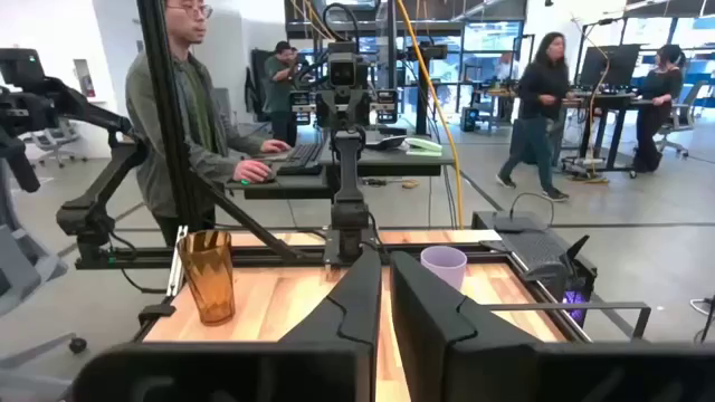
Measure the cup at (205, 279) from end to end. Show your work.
True size ≈ 17.0 cm
Edge pixels: (203, 231), (208, 325)
Size in the image = √((208 − 203)² + (325 − 231)²) = 94 px
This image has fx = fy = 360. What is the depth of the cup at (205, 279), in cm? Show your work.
Depth = focal length × true size ÷ size in the image = 360 × 17.0 ÷ 94 = 65.1 cm
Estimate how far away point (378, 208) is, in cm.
355.3
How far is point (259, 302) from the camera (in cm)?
71.8
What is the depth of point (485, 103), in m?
5.551
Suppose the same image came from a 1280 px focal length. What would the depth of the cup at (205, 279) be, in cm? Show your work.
Depth = focal length × true size ÷ size in the image = 1280 × 17.0 ÷ 94 = 231.5 cm
